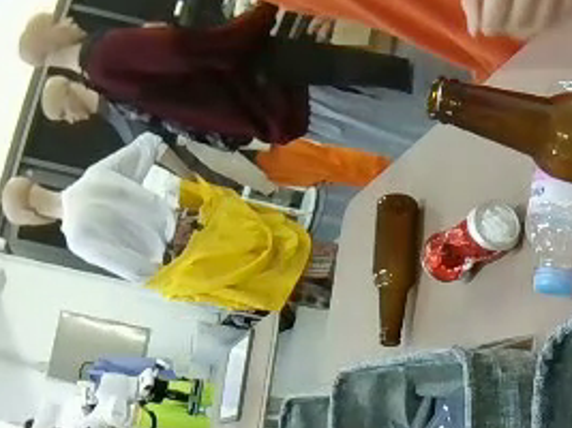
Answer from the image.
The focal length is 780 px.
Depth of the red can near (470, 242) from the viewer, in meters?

I'd say 0.721 meters.

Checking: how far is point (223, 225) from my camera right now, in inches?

100.6 inches, roughly.

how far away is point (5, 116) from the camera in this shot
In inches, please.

The depth is 175.7 inches.

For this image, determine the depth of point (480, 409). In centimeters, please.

Somewhere near 51.5 centimeters.

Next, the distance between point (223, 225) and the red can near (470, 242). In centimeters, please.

Roughly 187.2 centimeters.

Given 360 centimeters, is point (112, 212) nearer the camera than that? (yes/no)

yes

